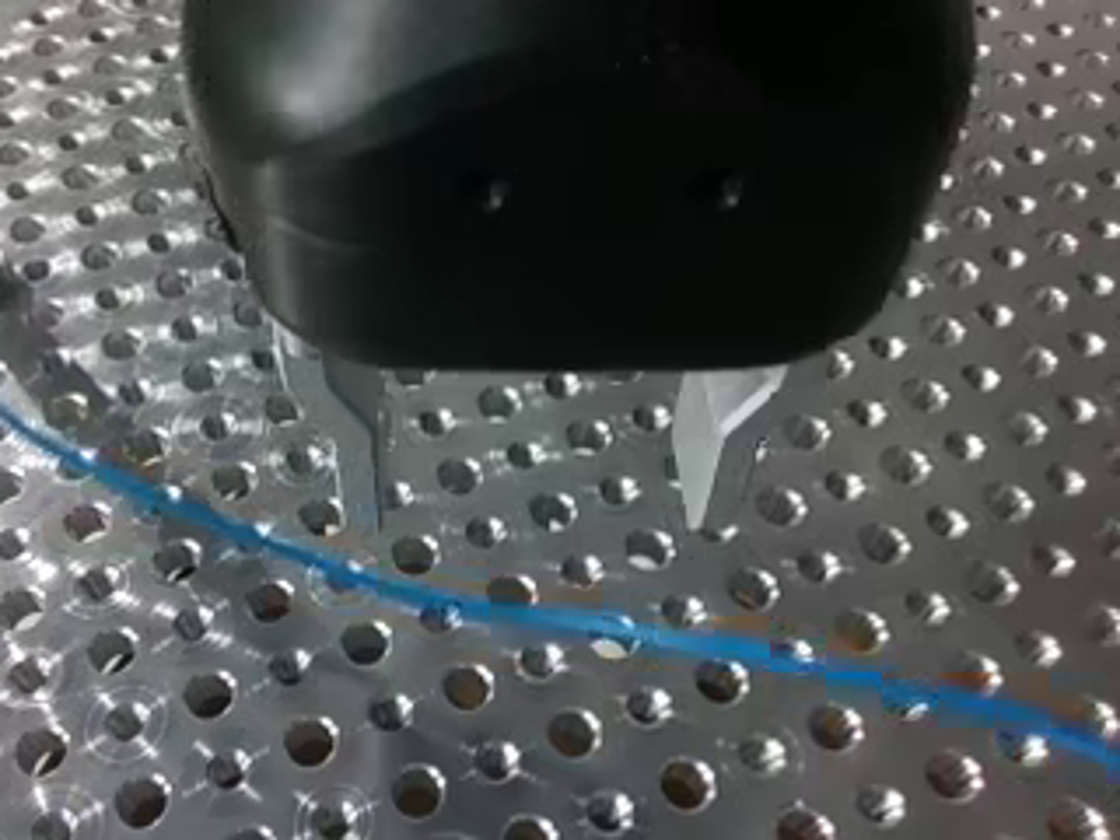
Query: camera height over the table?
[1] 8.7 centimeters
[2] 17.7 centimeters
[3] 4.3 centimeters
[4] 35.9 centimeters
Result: 2
